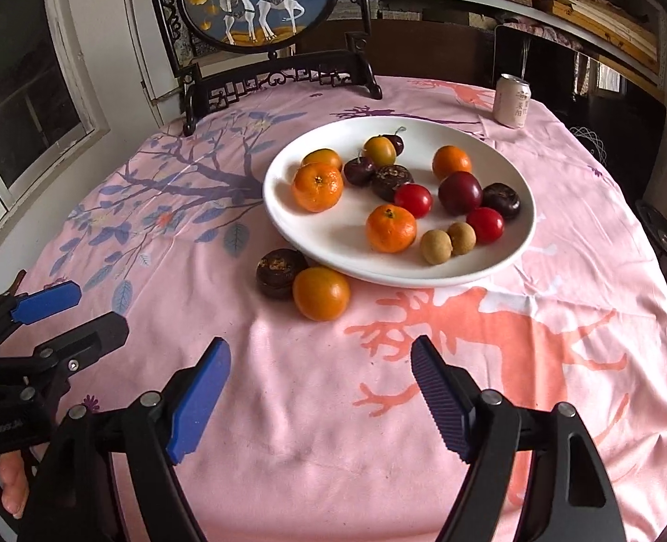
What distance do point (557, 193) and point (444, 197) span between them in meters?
0.182

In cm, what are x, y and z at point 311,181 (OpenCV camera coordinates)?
(-1.8, -7.5, 23.0)

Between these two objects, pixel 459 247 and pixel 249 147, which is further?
pixel 249 147

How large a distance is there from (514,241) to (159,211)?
372mm

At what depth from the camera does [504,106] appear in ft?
1.187

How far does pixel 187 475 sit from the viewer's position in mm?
126

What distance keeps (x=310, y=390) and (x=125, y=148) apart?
1.451m

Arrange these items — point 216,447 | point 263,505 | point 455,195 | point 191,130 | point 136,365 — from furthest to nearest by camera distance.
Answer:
point 191,130, point 455,195, point 136,365, point 216,447, point 263,505

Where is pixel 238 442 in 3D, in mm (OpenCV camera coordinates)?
(-56, 104, 144)

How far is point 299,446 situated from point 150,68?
1615 mm

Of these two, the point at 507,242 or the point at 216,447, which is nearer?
the point at 216,447

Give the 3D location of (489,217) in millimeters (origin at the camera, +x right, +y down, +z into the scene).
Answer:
(124, -41, 201)

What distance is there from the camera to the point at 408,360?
17.3 centimetres

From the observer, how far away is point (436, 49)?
0.822 m

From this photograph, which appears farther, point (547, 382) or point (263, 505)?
point (547, 382)

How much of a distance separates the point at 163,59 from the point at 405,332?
163.8 centimetres

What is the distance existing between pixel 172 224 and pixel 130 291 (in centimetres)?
9.1

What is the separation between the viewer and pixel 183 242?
0.256 m

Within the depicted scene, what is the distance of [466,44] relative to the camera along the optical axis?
2.482 feet

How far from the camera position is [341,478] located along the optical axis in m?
0.130

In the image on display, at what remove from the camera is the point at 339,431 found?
5.83 inches

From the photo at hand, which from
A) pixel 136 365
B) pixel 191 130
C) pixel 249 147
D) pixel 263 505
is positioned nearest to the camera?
pixel 263 505

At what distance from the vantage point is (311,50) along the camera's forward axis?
0.978m
